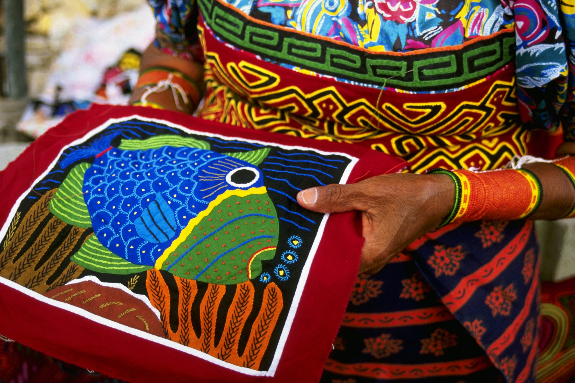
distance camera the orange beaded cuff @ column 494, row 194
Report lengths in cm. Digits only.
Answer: 50.2
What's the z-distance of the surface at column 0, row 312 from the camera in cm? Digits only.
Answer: 46.7
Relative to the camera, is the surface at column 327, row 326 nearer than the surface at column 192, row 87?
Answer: yes
